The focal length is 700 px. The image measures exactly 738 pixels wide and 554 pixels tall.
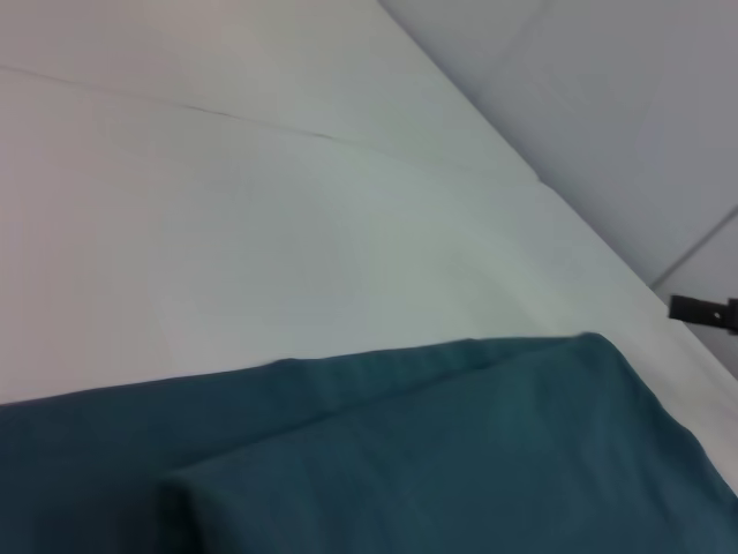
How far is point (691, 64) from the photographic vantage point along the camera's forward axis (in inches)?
35.52

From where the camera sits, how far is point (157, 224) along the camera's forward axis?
39.4 cm

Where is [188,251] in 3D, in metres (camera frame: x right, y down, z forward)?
(-0.097, -0.018, 0.393)

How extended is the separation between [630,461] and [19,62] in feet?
1.569

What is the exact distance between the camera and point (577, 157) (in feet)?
3.278

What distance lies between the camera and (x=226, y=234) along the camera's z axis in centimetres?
42.7

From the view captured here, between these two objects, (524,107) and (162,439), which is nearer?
(162,439)

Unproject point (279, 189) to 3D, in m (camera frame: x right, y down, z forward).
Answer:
(-0.059, -0.067, 0.509)

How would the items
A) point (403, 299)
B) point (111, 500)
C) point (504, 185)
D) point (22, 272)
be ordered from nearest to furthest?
point (111, 500) < point (22, 272) < point (403, 299) < point (504, 185)

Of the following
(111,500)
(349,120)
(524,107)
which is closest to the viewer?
(111,500)

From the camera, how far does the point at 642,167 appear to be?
944mm

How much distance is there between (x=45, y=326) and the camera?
29.9 cm

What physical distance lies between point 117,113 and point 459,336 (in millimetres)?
278

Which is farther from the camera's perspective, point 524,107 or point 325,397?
point 524,107

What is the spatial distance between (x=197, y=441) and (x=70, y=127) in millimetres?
219

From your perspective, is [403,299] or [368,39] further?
[368,39]

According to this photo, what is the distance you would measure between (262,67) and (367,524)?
1.579 feet

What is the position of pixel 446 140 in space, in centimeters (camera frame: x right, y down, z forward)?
(10.4, -17.3, 85.7)

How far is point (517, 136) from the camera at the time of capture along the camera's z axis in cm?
105.6

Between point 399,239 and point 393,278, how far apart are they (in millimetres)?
65

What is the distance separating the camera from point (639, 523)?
1.488 feet

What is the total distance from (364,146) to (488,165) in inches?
10.27

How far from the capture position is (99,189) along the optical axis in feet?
1.268
